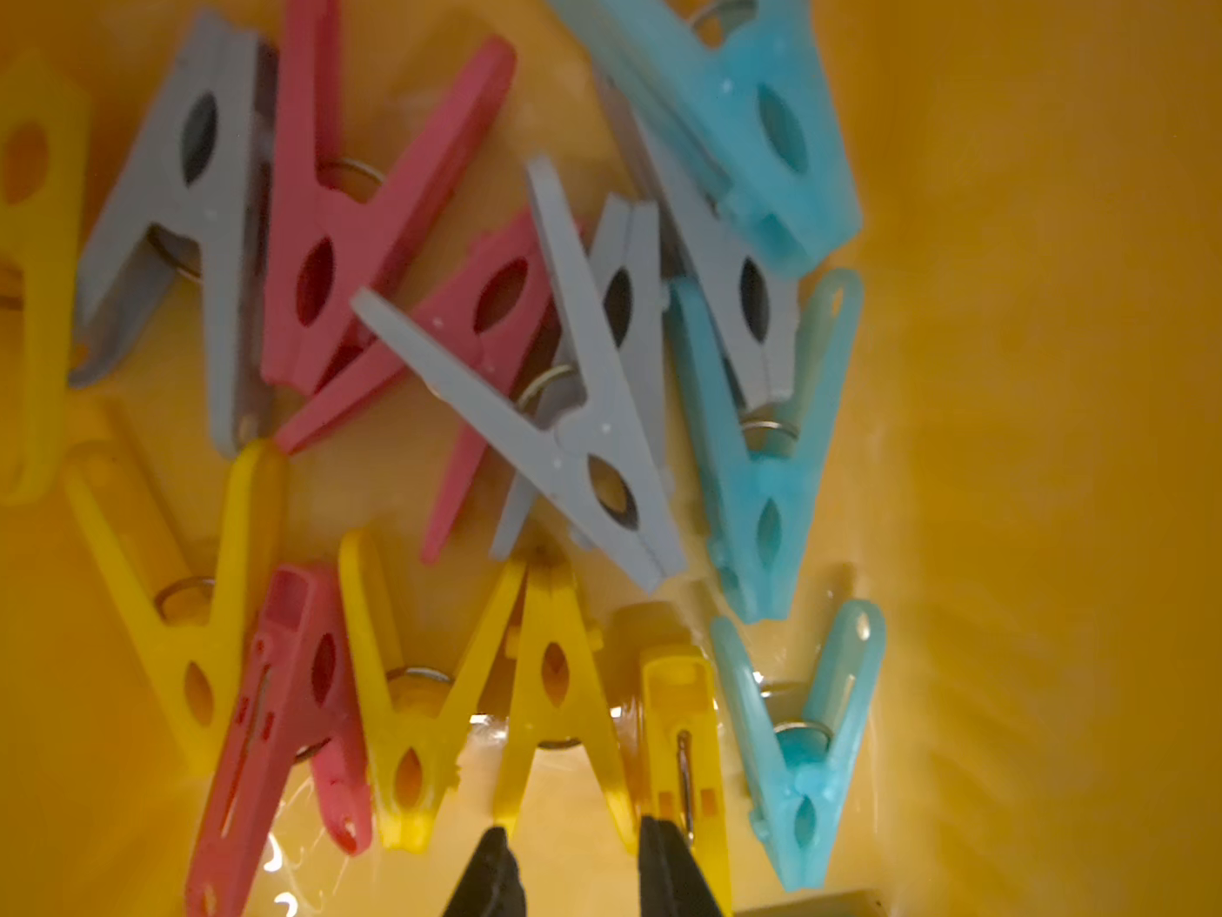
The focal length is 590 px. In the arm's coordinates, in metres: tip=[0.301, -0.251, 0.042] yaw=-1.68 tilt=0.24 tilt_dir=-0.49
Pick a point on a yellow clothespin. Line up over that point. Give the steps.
Yellow clothespin: at (555, 706)
Going straight down, the gripper lands at: (546, 754)
Offset right in the picture ≈ 0.001 m
Offset up in the picture ≈ 0.018 m
Picture right, in the arm's axes = (cos(yaw), sin(yaw)) = (cos(-1.68), sin(-1.68)) = (-0.109, -0.994)
Picture up, in the arm's axes = (-sin(yaw), cos(yaw)) = (0.994, -0.109)
Move = offset right × picture right + offset up × picture up = 0.001 × (-0.109, -0.994) + 0.018 × (0.994, -0.109) = (0.018, -0.003) m
Target = tip + move = (0.301, -0.251) + (0.018, -0.003) = (0.319, -0.254) m
Length of the move = √(0.018² + (-0.003)²) = 0.018 m
Lined up already (within 0.02 m)? 0.018 < 0.02, so yes
